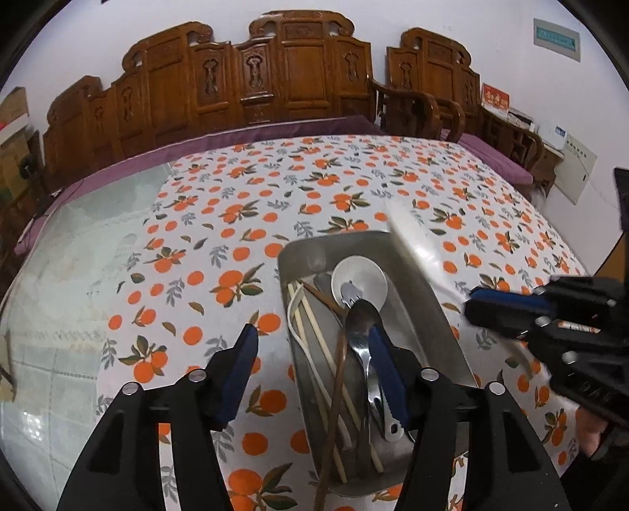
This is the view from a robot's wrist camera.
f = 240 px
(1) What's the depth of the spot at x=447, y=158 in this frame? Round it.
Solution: 0.52 m
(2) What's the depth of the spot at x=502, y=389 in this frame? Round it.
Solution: 0.06 m
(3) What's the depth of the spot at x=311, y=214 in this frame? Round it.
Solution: 0.33 m
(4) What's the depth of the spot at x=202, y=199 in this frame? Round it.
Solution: 0.37 m
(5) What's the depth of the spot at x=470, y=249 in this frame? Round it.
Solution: 0.29 m
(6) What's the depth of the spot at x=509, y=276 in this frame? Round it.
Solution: 0.26 m
